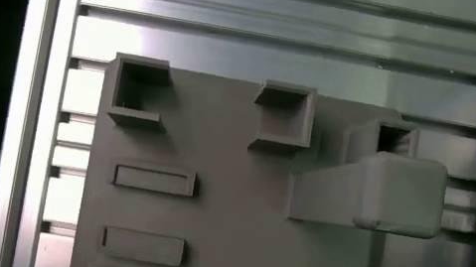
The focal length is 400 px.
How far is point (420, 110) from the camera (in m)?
0.292
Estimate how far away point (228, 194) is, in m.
0.276
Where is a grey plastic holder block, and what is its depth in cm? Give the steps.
Location: (386, 192)
Edges: (362, 228), (373, 155)
Apparent size = √((373 − 362)² + (228 − 155)²) = 74 px
Real size ≈ 2.7 cm
Distance from the camera = focal length × real size ÷ apparent size = 400 × 2.7 ÷ 74 = 14.6 cm
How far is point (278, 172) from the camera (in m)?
0.278
